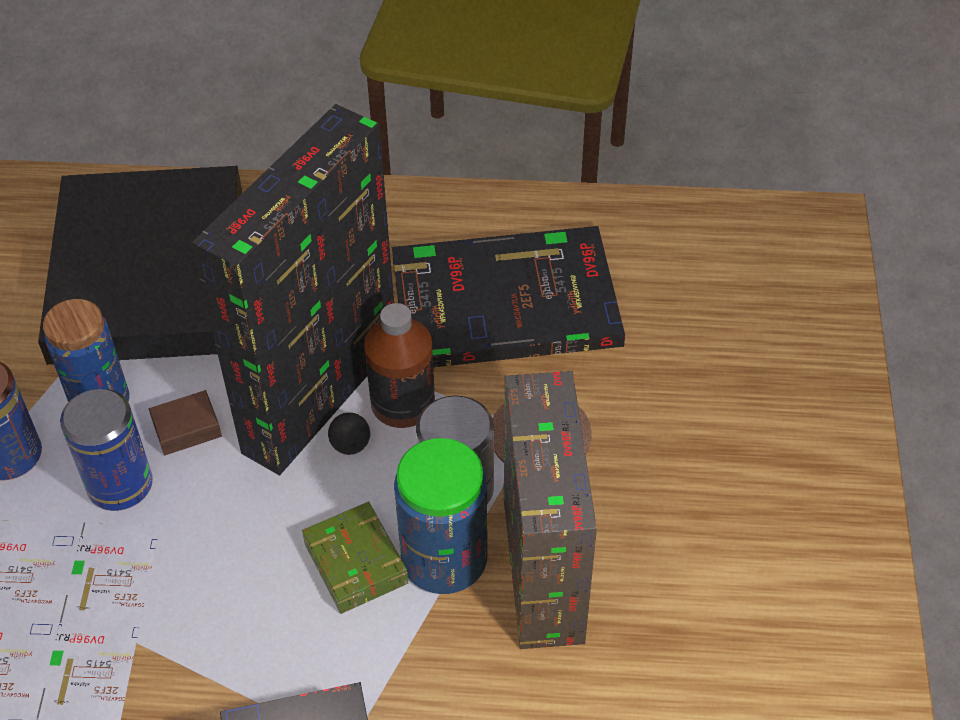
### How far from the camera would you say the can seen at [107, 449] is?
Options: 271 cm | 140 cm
140 cm

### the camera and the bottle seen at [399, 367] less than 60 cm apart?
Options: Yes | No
No

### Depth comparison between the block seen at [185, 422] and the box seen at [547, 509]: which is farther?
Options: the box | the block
the block

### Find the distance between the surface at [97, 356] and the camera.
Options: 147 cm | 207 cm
147 cm

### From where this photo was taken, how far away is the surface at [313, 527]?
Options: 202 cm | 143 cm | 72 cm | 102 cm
143 cm

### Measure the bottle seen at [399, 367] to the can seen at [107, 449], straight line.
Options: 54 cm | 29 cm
29 cm

